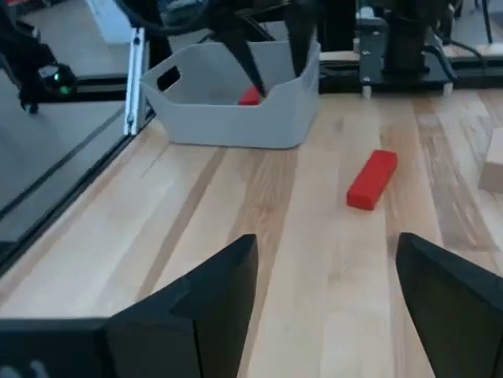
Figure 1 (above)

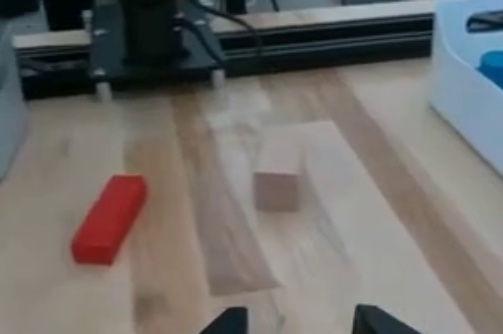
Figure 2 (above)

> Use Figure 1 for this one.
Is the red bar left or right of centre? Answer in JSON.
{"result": "right"}
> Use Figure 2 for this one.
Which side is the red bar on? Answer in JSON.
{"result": "left"}
